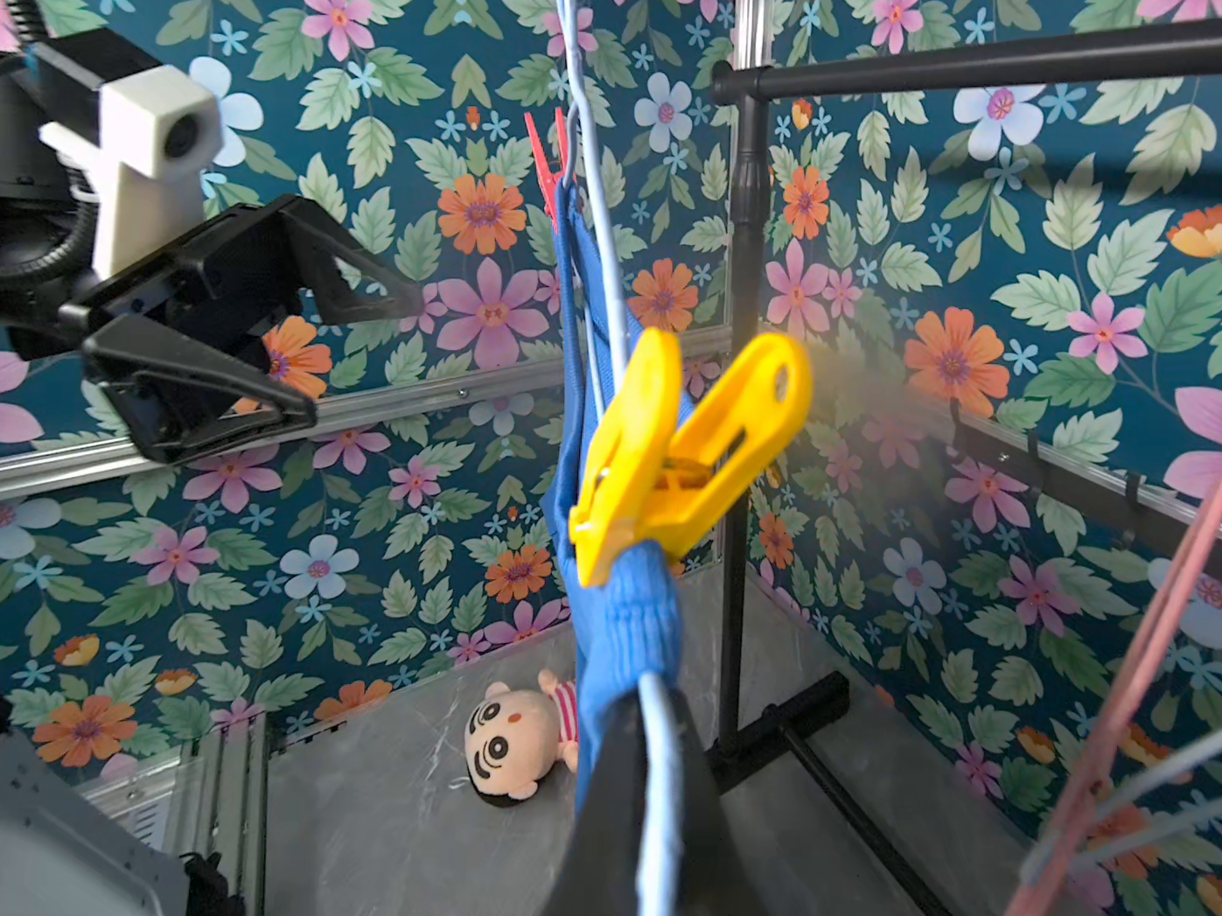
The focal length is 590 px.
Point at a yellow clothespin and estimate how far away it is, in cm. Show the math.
Pixel: (655, 492)
Edge pixels: (601, 419), (744, 490)
Size in pixels = √((744 − 601)² + (490 − 419)²) = 160 px
Actual size ≈ 3.0 cm
Depth = focal length × actual size ÷ size in pixels = 590 × 3.0 ÷ 160 = 11.1 cm
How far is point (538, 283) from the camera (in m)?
0.761
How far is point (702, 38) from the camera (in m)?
0.755
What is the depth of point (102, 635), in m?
0.663
